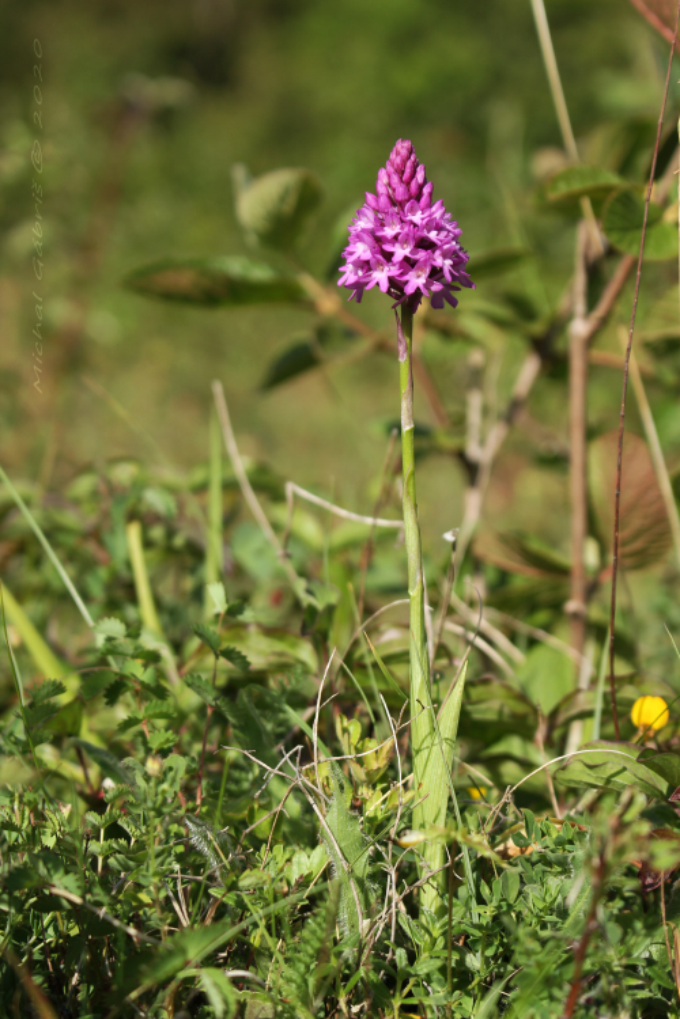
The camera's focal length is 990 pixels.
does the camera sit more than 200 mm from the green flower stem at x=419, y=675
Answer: Yep
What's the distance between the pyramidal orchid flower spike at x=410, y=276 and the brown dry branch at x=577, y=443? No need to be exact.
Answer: 177 mm
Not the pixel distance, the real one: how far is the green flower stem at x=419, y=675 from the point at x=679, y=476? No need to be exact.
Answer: 178 mm
